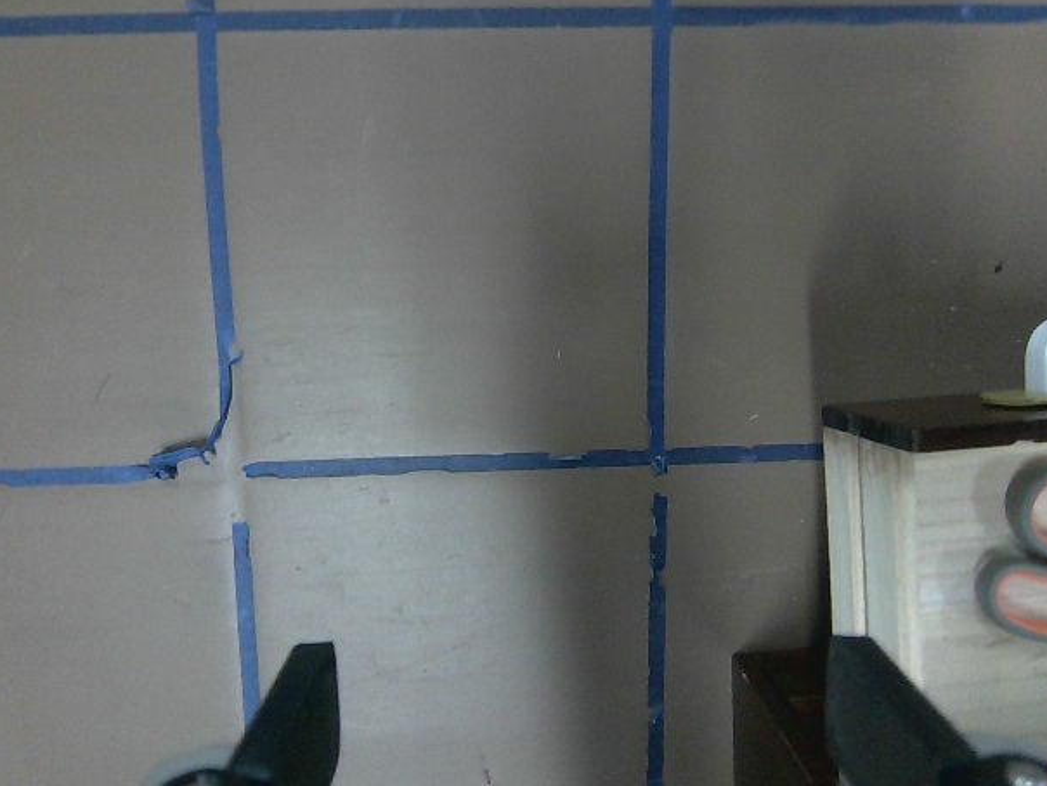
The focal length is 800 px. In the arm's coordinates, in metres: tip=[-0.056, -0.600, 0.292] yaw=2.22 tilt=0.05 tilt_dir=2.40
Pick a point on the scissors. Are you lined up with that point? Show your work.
Scissors: pixel (1020, 587)
Going straight down, the gripper lands at: (514, 419)
Error right in the image ≈ 0.221 m
Error up in the image ≈ -0.064 m
Image right, in the arm's axes = (cos(yaw), sin(yaw)) = (cos(2.22), sin(2.22)) = (-0.605, 0.797)
Image up, in the arm's axes = (-sin(yaw), cos(yaw)) = (-0.797, -0.605)
Move = error right · image right + error up · image up = 0.221 · (-0.605, 0.797) + (-0.064) · (-0.797, -0.605) = (-0.083, 0.215) m
Goal = tip + move = (-0.056, -0.600) + (-0.083, 0.215) = (-0.139, -0.385) m
Distance to move = √((-0.083)² + 0.215²) = 0.230 m
Lined up (within 0.02 m)? 0.230 ≥ 0.02, so no
